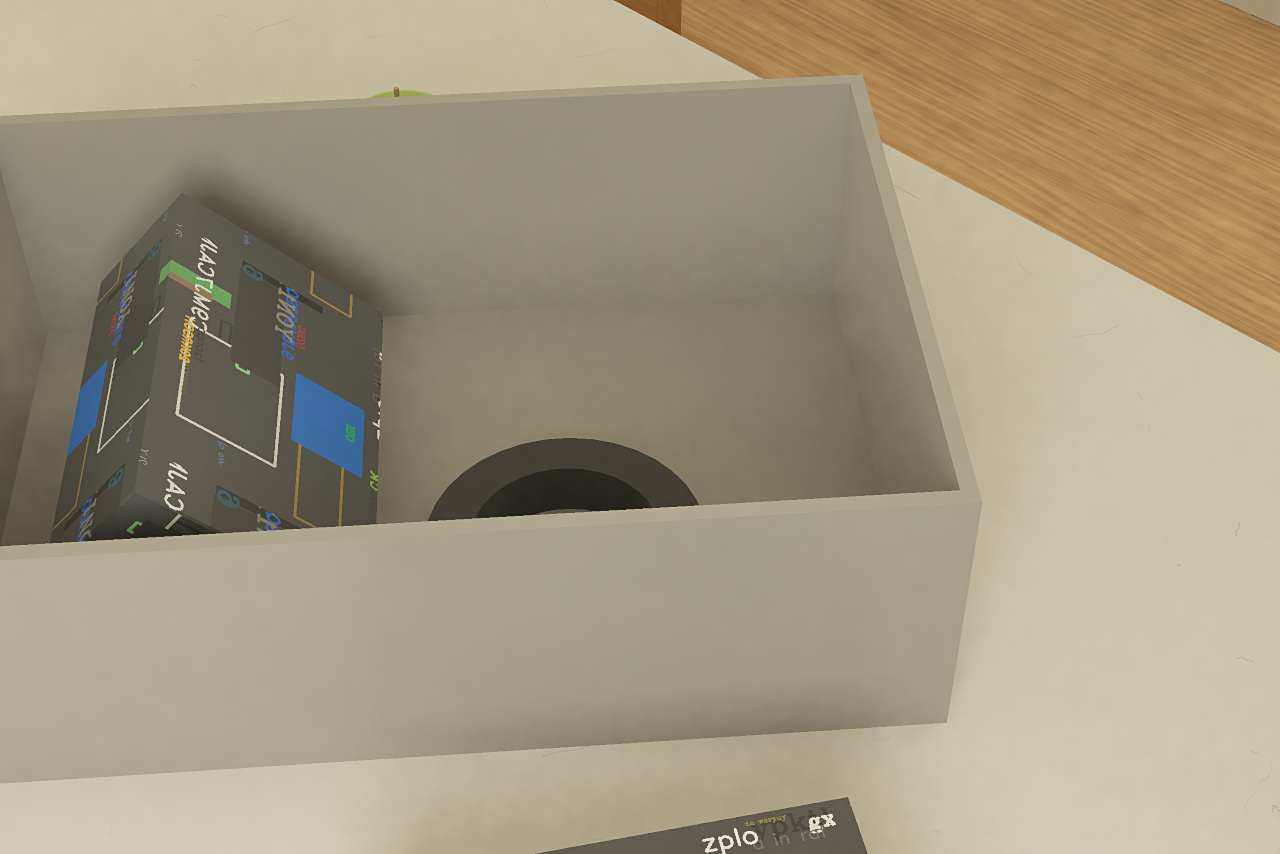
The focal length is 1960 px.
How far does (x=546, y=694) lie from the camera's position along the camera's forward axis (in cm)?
71.5

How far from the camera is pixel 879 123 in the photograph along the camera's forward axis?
245.6 cm

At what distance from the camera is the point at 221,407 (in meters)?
0.733

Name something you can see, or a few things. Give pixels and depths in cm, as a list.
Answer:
- box (221, 393): 73.8 cm

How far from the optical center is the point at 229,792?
28.49 inches

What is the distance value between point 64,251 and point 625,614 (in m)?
0.346

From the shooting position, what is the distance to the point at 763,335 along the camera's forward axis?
2.965 feet

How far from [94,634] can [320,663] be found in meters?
0.078

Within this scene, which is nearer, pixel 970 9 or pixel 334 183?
pixel 334 183

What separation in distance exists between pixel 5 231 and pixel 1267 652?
554 millimetres

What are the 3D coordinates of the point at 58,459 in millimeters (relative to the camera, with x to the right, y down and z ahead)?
(-252, 14, 848)

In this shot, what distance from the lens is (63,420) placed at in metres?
0.866

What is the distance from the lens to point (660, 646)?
2.301 ft

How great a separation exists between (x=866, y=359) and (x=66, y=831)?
14.83 inches

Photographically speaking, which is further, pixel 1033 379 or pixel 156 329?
pixel 1033 379

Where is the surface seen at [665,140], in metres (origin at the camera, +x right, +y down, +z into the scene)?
(0.011, -0.126, 0.859)

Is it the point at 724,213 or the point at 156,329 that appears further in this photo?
the point at 724,213

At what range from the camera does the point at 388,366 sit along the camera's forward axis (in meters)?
0.890
